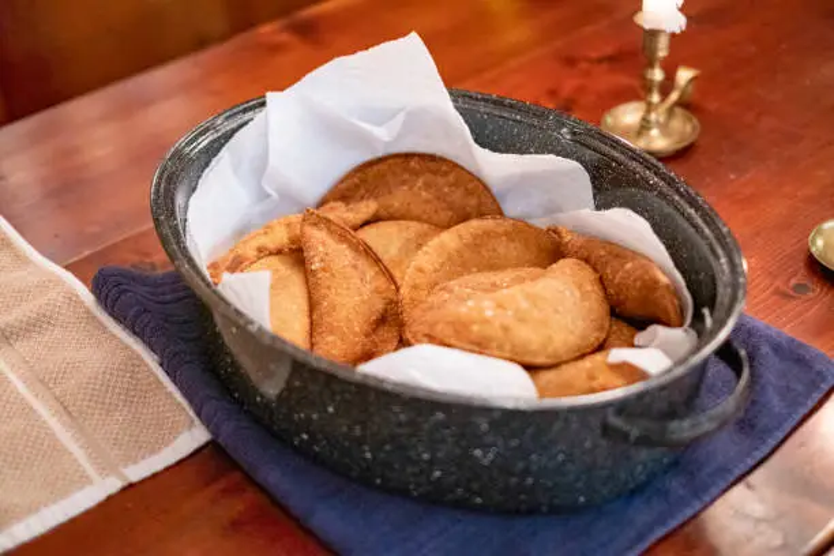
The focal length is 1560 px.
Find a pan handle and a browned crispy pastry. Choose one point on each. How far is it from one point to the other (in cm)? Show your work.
Pan handle: at (690, 423), depth ≈ 85.7 cm
Browned crispy pastry: at (517, 314), depth ≈ 91.0 cm
Offset across the image ≈ 10.8 cm
Depth offset = 91.0 − 85.7 = 5.3 cm
Distance = √(offset across the image² + depth offset²) = √(10.8² + 5.3²) = 12.0 cm
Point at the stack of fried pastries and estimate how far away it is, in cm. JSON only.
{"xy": [450, 277], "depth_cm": 99.2}
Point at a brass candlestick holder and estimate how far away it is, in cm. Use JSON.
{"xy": [656, 109], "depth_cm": 128.1}
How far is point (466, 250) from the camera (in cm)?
101.0
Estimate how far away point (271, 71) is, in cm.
137.2
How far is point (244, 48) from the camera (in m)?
1.415
